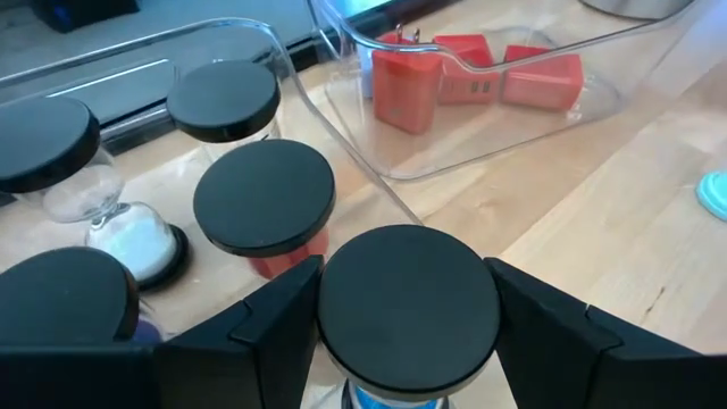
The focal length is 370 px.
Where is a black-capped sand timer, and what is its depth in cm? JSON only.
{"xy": [409, 301], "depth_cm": 8.9}
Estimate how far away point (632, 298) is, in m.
0.204
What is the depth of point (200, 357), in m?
0.043
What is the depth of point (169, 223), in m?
0.235
